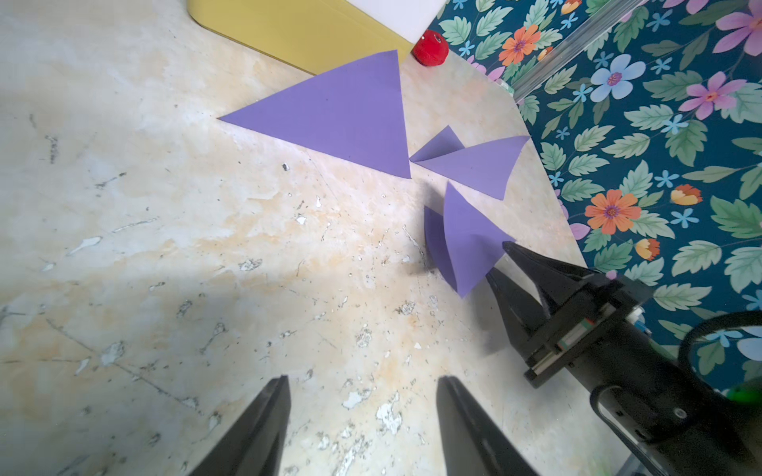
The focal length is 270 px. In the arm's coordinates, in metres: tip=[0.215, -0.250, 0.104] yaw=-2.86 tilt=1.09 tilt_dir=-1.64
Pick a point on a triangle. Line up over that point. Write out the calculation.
Triangle: pixel (465, 242)
Going straight down, the gripper lands at: (283, 393)
Offset right in the picture ≈ 0.153 m
Offset up in the picture ≈ 0.125 m
Picture right, in the arm's axes = (cos(yaw), sin(yaw)) = (cos(-2.86), sin(-2.86)) = (-0.961, -0.278)
Picture up, in the arm's axes = (-sin(yaw), cos(yaw)) = (0.278, -0.961)
Move = offset right * picture right + offset up * picture up = 0.153 * (-0.961, -0.278) + 0.125 * (0.278, -0.961) = (-0.112, -0.163) m
New position = tip + move = (0.215, -0.250) + (-0.112, -0.163) = (0.103, -0.413) m
Length of the move = sqrt((-0.112)^2 + (-0.163)^2) = 0.198 m
Lined up already (within 0.02 m)? 0.198 >= 0.02, so no
